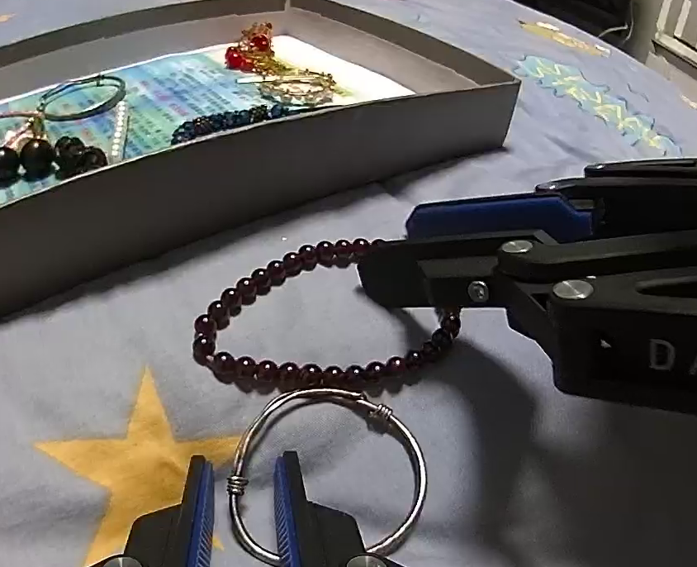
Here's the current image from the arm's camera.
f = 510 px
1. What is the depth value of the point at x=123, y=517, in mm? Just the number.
88
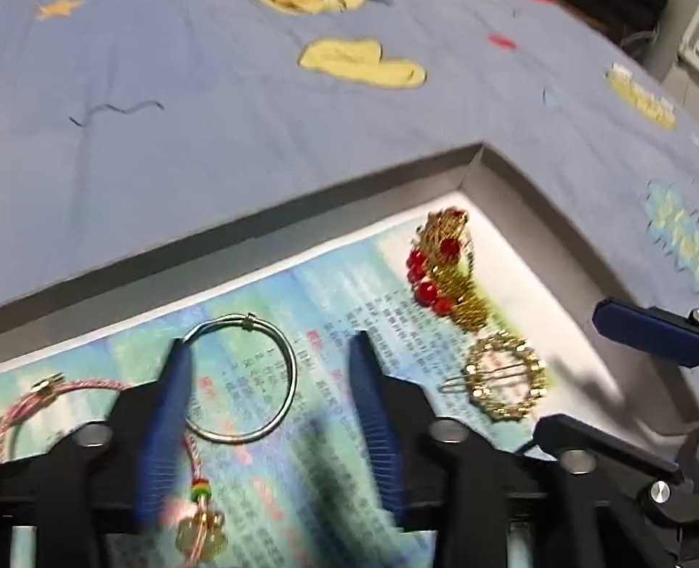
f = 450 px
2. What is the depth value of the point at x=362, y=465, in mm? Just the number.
153
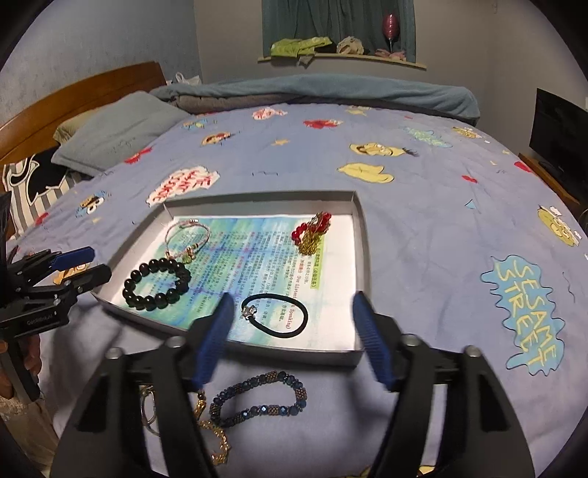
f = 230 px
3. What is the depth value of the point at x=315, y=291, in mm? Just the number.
201
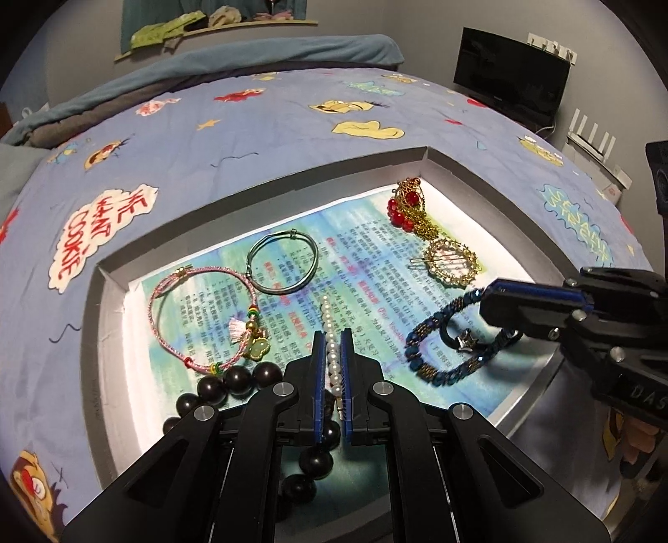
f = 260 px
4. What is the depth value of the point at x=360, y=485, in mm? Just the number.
85
